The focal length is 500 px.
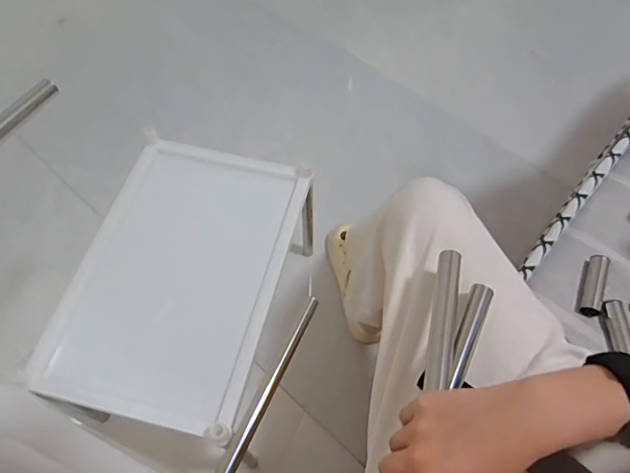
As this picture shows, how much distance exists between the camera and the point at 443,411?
353 mm

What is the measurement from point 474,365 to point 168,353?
579mm

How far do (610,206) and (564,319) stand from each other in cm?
18.9

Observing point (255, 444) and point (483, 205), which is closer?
point (255, 444)

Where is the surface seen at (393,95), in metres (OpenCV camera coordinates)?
(0.220, -0.391, 1.381)

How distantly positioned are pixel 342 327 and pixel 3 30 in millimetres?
1270

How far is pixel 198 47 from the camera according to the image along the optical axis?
4.849ft

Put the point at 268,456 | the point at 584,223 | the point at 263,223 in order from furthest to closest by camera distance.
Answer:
the point at 263,223 > the point at 268,456 > the point at 584,223

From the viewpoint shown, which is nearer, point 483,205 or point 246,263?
point 246,263

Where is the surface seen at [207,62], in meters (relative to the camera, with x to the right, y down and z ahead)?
(-0.322, -0.521, 1.490)

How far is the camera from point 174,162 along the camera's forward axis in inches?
34.80

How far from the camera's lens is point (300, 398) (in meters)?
0.913

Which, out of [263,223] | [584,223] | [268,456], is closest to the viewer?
[584,223]

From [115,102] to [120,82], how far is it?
0.060 m

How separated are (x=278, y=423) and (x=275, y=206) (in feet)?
1.325

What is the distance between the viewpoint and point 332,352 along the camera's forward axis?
1.005 meters

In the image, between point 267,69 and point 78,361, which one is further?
point 267,69

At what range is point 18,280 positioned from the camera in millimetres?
1158

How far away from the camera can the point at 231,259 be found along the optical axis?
3.116 feet

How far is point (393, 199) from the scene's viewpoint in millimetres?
605

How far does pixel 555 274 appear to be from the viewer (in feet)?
1.999

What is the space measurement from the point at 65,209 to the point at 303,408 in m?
0.765

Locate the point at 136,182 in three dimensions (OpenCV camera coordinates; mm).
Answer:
(-309, -93, 860)
